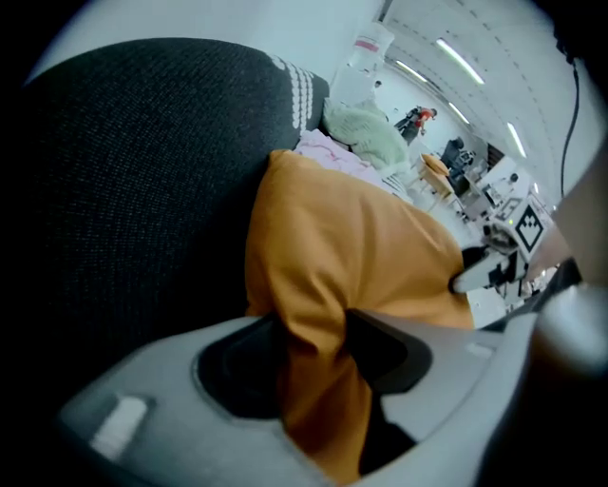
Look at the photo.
Question: Distance, pixel x=432, y=165 to pixel x=402, y=188, in millimeters?
Answer: 1011mm.

Question: Distance, pixel x=263, y=124 to pixel x=313, y=157, in millimeters?
Answer: 174mm.

Question: Distance, pixel x=243, y=161 to pixel x=394, y=161, in millimeters?
Answer: 619mm.

Question: So how much further back is pixel x=432, y=165 than pixel x=206, y=189, then, in millimeters?
Answer: 956mm.

Question: I'd like to know which is nearer the camera: pixel x=263, y=124 or pixel x=402, y=188.
Answer: Pixel x=263, y=124.

Question: Which of pixel x=394, y=161 or pixel x=243, y=161 is the shorter distance from the camera?
Answer: Pixel x=243, y=161.

Question: Need depth of pixel x=313, y=157 from the camera. Report lengths in millimeters.
Answer: 319mm.

